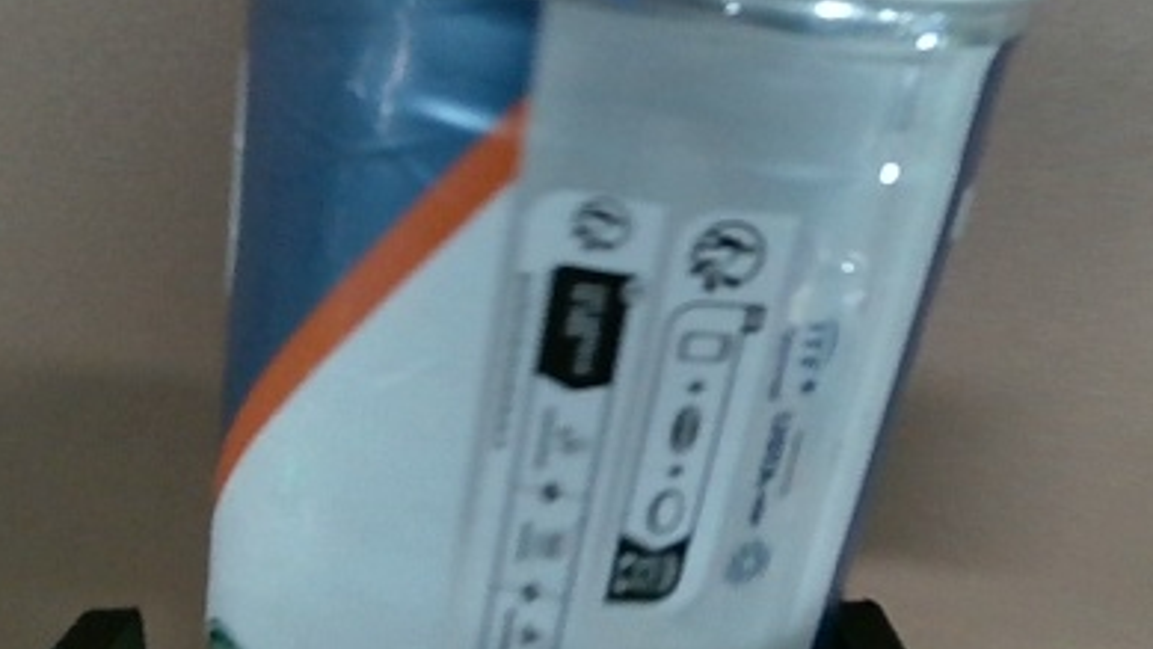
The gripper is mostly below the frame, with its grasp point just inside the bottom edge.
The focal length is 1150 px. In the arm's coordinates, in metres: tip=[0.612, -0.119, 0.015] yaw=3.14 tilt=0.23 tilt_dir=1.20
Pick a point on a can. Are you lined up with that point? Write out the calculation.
Can: at (609, 143)
Spot straight below the gripper: (504, 531)
Error right in the image ~ 0.020 m
Error up in the image ~ 0.086 m
Image right, in the arm's axes = (cos(yaw), sin(yaw)) = (cos(3.14), sin(3.14)) = (-1.000, 0.002)
Image up, in the arm's axes = (-sin(yaw), cos(yaw)) = (-0.002, -1.000)
Move = error right * image right + error up * image up = 0.020 * (-1.000, 0.002) + 0.086 * (-0.002, -1.000) = (-0.020, -0.086) m
Target = tip + move = (0.612, -0.119) + (-0.020, -0.086) = (0.592, -0.205) m
Length of the move = sqrt((-0.020)**2 + (-0.086)**2) = 0.088 m
Lined up (within 0.02 m)? 0.088 >= 0.02, so no
